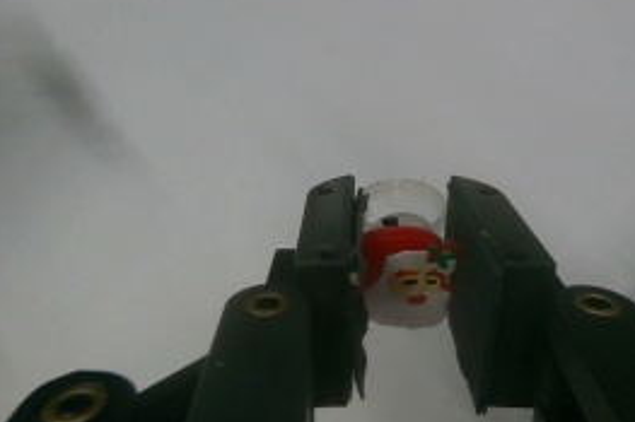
### What width must the gripper clear to close on the small Santa-face charm? Answer in mm.
approximately 13 millimetres

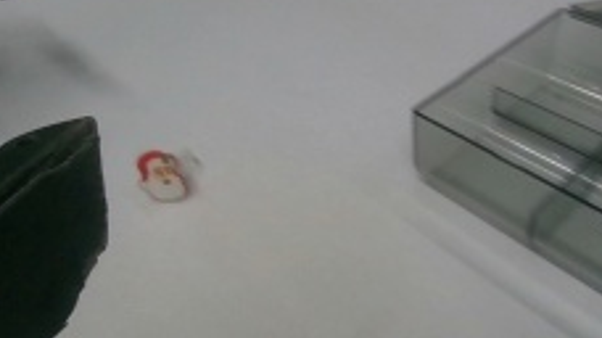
### What width must the gripper clear to close on the small Santa charm? Answer in mm.
approximately 20 millimetres

